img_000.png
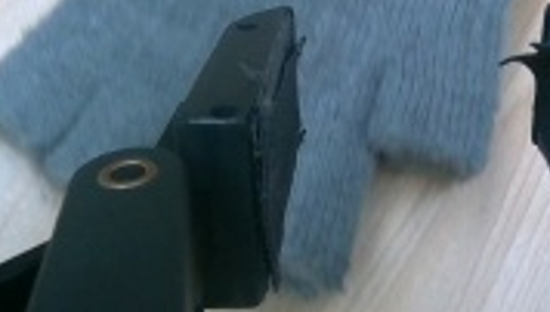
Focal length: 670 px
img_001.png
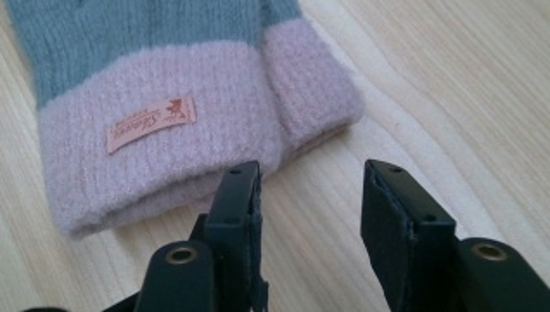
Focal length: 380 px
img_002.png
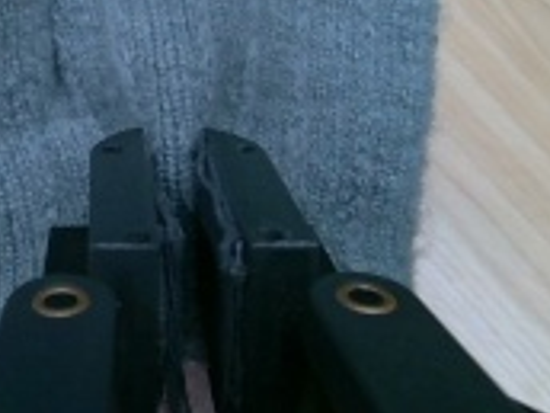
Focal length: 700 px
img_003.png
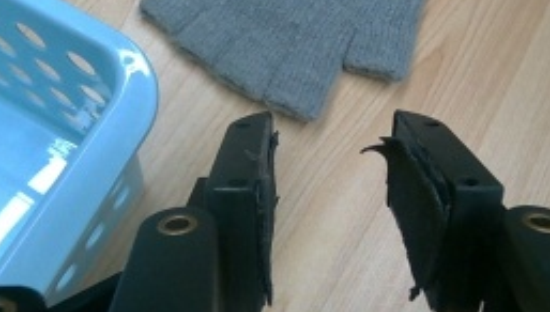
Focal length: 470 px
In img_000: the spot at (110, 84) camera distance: 0.17m
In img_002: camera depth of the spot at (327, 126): 0.12m
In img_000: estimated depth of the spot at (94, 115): 0.17m
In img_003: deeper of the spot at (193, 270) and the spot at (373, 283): the spot at (373, 283)
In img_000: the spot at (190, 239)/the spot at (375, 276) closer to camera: the spot at (190, 239)
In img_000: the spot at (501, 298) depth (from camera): 0.16m
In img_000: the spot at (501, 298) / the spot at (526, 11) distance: 0.08m
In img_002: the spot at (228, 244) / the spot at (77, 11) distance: 0.04m
